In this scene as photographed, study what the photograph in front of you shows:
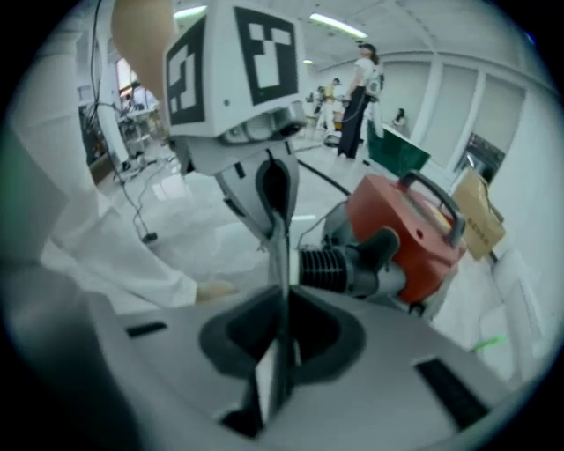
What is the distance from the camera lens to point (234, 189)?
10.0 cm

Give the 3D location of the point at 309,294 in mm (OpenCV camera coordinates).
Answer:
(19, 56, 94)

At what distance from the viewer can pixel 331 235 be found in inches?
9.16

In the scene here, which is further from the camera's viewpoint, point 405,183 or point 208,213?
point 208,213

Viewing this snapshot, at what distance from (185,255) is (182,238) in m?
0.108

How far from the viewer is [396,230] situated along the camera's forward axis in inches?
4.80

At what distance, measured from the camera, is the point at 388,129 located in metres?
1.511

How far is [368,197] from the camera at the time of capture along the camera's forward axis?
0.547 ft

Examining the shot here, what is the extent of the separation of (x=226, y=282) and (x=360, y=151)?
9.355 feet

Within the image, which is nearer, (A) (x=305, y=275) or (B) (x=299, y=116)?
(B) (x=299, y=116)

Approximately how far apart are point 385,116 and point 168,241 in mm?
4529

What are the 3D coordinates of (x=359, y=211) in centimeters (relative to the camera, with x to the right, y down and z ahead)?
(10.9, -1.5, 18.0)

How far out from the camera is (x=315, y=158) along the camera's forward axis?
1.462 m

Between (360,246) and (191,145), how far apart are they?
0.587 ft

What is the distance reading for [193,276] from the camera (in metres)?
0.443

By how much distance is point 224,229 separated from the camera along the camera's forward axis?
0.613m

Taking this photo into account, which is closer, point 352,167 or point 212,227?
point 212,227
